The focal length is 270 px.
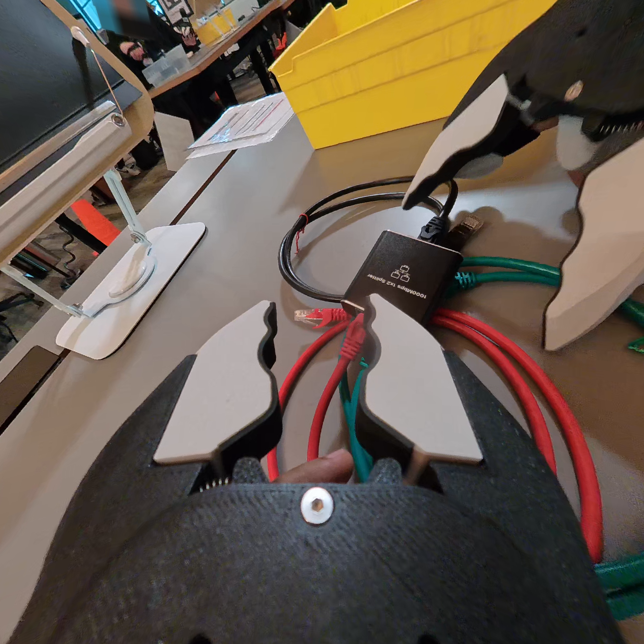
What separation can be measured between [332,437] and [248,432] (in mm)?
111

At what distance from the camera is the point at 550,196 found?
198mm

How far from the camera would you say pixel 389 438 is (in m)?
0.07

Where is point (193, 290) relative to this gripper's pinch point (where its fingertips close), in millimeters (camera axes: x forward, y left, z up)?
(172, 149, 27)

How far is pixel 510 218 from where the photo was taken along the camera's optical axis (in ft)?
0.66

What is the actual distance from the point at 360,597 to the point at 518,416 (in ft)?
0.44

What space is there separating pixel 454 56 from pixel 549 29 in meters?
0.17

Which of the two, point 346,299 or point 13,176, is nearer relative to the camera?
point 346,299

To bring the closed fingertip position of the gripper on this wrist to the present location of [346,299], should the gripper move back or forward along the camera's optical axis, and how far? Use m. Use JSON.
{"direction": "forward", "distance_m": 0.025}

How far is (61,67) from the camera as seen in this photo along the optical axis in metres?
0.26

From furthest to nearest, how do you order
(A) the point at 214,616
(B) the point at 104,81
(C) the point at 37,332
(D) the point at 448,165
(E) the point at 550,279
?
(C) the point at 37,332 → (B) the point at 104,81 → (D) the point at 448,165 → (E) the point at 550,279 → (A) the point at 214,616

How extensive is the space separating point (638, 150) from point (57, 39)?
0.45 m

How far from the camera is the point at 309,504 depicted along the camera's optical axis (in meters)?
0.05

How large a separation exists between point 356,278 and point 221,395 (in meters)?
0.12

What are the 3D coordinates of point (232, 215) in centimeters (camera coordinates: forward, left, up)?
(38.2, 12.6, 15.1)

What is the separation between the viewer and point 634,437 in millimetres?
116

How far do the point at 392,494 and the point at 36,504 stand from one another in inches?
13.09

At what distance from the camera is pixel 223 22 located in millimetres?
1998

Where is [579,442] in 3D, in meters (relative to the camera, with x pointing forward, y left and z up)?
(0.117, -0.112, -0.052)

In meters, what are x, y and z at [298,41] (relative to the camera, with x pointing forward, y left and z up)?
(0.351, 0.030, 0.365)

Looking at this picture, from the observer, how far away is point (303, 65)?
0.30 meters

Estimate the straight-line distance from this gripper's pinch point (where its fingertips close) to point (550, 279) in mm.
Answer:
139

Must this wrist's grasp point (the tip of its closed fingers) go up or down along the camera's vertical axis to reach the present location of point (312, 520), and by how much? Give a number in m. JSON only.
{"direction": "down", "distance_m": 0.047}

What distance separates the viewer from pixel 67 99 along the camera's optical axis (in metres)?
0.26

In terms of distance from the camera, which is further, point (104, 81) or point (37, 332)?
point (37, 332)

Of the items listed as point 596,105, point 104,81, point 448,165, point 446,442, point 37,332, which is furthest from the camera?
point 37,332

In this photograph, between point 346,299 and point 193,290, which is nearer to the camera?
point 346,299
